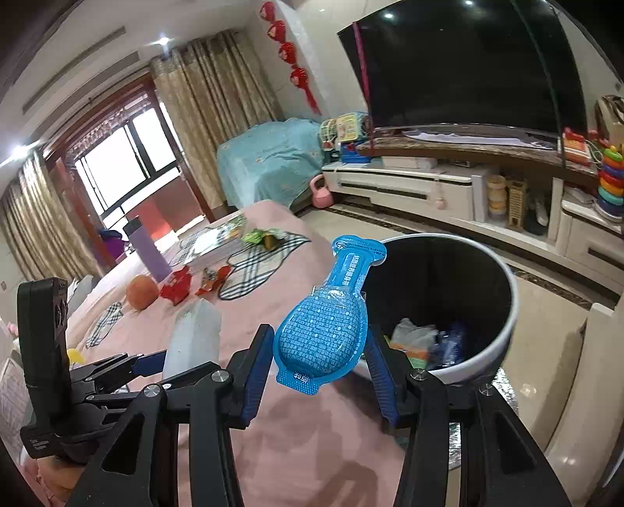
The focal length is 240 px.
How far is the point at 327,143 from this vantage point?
1.595 m

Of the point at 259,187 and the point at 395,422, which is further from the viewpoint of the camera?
the point at 259,187

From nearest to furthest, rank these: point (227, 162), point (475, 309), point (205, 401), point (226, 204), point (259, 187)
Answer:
point (205, 401), point (475, 309), point (259, 187), point (227, 162), point (226, 204)

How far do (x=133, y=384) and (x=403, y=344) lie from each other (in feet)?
1.405

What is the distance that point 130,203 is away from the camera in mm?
2895

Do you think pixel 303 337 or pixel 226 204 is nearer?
pixel 303 337

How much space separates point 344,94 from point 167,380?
1949 millimetres

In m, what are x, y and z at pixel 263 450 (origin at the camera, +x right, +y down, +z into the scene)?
(-0.048, 0.161, 0.163)

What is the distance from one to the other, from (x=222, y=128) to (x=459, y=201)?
231.1cm

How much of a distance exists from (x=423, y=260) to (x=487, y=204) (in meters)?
0.826

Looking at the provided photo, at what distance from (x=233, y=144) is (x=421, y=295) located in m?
2.273

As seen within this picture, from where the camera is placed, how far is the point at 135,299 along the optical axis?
0.462 m

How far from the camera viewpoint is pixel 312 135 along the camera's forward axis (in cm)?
162.3

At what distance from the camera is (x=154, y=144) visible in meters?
2.801

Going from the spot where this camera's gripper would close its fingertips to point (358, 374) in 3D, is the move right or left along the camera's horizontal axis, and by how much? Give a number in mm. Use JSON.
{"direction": "right", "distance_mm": 32}

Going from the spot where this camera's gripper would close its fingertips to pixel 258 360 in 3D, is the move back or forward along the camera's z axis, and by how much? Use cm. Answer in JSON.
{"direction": "back", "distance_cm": 3.8}

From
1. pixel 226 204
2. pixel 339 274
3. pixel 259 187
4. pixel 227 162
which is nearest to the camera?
pixel 339 274

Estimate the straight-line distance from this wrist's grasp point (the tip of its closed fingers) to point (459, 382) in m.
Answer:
0.113

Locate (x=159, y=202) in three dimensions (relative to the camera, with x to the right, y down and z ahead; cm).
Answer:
(-251.4, -104.9, 313.9)

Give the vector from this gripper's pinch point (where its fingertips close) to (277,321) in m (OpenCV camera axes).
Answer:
(-0.050, 0.030, 0.162)

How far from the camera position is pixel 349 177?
1.473 m

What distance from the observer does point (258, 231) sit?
19.39 inches

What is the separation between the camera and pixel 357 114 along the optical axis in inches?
50.90

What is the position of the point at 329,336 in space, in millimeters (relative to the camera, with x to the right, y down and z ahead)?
(6, 31, 107)

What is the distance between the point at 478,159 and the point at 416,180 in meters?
0.353

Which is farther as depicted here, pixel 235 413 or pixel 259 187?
pixel 259 187

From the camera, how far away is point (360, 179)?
139.3cm
